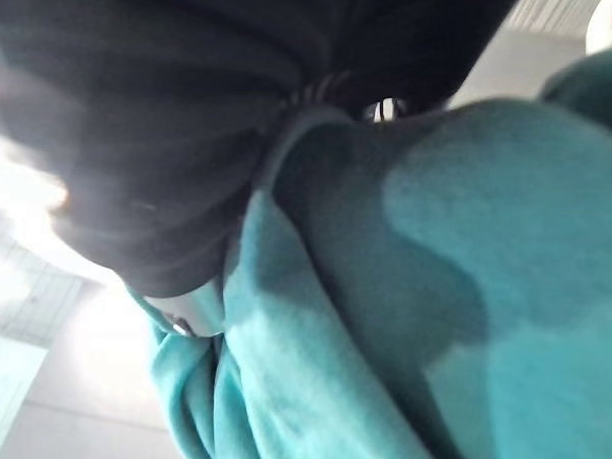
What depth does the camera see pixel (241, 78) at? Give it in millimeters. 62
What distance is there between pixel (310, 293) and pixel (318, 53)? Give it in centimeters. 5.3
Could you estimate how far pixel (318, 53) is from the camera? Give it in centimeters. 7.3
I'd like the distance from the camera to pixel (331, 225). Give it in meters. 0.077
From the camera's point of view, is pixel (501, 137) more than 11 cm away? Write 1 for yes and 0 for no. 0
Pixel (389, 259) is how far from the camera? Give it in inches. 2.7
